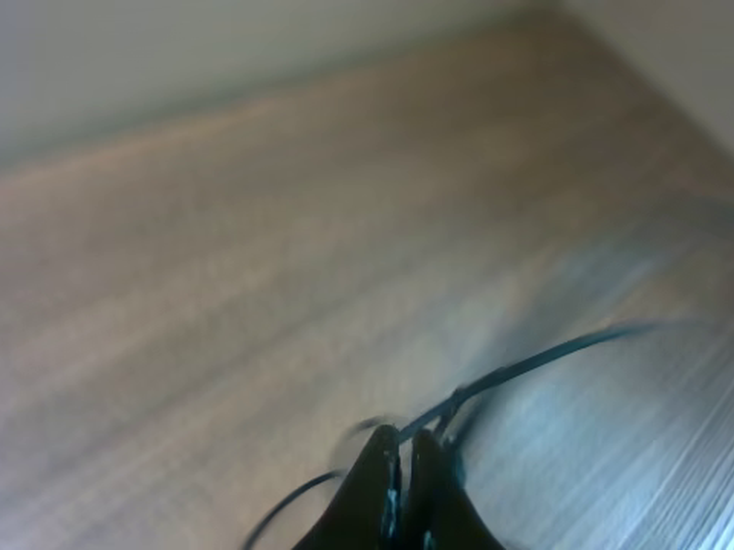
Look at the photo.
**Depth estimate for pixel (548, 173), please. Tell me briefly.**
Pixel (548, 173) sits about 55 centimeters away.

**Depth estimate for pixel (138, 408), please. Tell me briefly.**
Pixel (138, 408) sits about 33 centimeters away.

**Depth estimate for pixel (90, 93), please. Tell me briefly.**
Pixel (90, 93) sits about 41 centimeters away.

**Depth estimate for pixel (286, 382), please. Tell me briefly.**
Pixel (286, 382) sits about 36 centimeters away.

**Depth estimate for pixel (571, 31), please. Tell me briefly.**
Pixel (571, 31) sits about 73 centimeters away.

**Depth estimate for pixel (493, 315), please. Tell me briefly.**
Pixel (493, 315) sits about 43 centimeters away.

